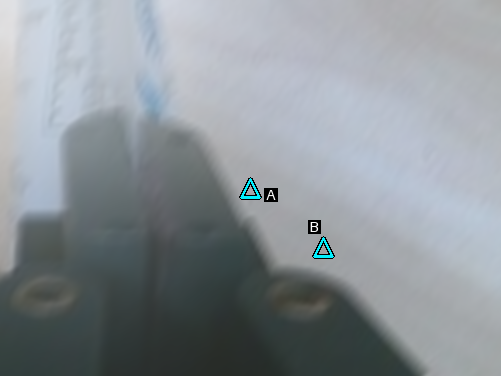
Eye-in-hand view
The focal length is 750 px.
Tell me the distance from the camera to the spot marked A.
9.4 inches
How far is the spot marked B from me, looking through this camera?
9.5 inches
